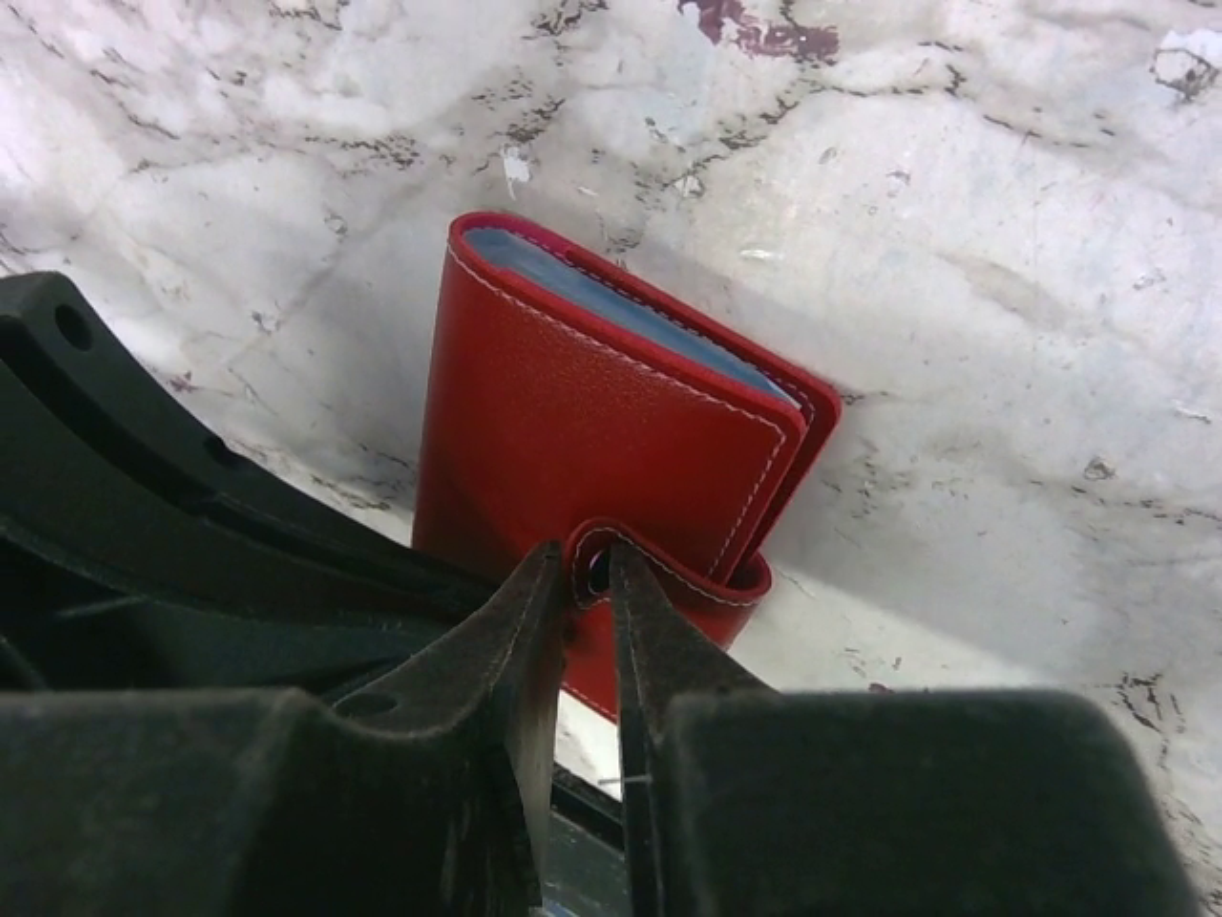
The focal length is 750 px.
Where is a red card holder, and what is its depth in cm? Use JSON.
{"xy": [596, 411], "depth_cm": 13.2}
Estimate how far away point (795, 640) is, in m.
0.16
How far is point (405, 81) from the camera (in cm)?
14.1
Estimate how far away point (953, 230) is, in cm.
10.8
